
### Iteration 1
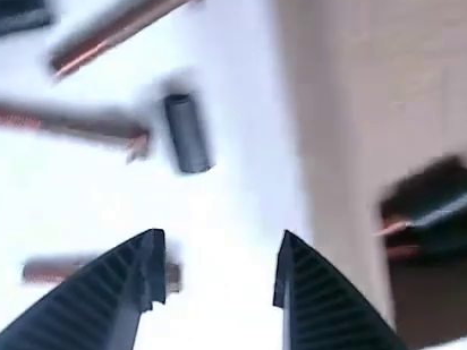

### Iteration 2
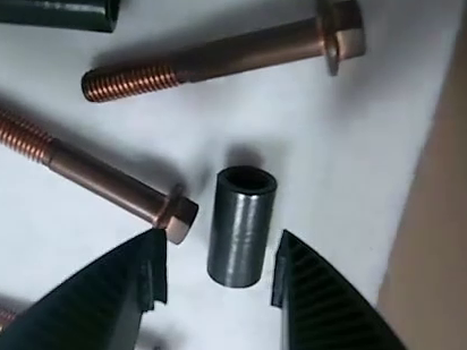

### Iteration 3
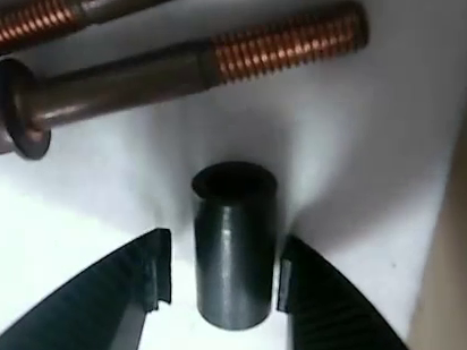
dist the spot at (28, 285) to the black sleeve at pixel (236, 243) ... 66 millimeters.
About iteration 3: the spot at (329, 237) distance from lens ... 125 millimeters.
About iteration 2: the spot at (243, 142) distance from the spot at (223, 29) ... 33 millimeters.
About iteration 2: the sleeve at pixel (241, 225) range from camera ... 144 millimeters.
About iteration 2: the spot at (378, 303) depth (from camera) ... 177 millimeters.
